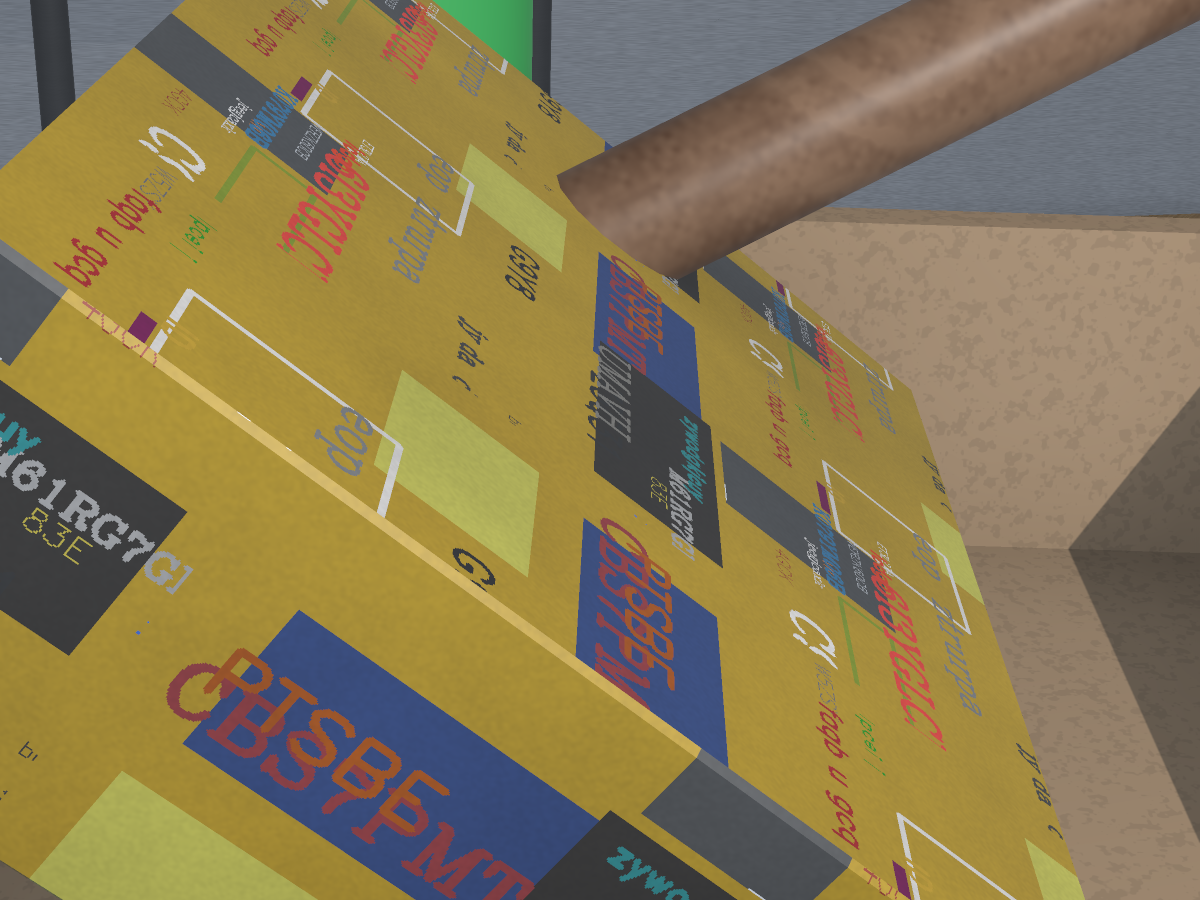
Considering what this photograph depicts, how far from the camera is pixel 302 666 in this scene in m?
0.190

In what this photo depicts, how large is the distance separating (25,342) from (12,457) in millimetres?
12

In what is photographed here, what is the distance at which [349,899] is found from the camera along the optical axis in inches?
7.92

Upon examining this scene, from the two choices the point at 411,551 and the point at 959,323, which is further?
the point at 959,323

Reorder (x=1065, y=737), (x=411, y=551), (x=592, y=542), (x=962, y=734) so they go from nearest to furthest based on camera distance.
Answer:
(x=411, y=551)
(x=592, y=542)
(x=962, y=734)
(x=1065, y=737)

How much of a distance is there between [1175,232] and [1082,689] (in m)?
0.096

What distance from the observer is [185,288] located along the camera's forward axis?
0.192 m

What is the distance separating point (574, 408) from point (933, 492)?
0.111m

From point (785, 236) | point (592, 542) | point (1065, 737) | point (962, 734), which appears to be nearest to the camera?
point (592, 542)

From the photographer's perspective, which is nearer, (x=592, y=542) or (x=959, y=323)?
(x=592, y=542)

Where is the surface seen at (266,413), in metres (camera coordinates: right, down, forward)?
(-0.031, -0.003, 0.184)

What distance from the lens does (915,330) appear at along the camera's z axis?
1.326ft

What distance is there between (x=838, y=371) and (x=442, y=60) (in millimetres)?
91

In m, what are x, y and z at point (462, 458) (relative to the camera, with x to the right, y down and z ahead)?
(-0.015, 0.001, 0.208)

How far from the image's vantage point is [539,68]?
159.0cm

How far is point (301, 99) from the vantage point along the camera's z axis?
0.858ft

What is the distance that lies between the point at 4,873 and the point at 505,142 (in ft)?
0.463

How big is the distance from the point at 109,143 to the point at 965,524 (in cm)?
25.7

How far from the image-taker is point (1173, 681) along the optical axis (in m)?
0.373

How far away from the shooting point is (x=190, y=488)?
18.2 cm

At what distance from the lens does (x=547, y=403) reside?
0.238 metres

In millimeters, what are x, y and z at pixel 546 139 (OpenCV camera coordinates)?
(-9, -54, 337)

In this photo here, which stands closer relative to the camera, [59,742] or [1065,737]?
[59,742]
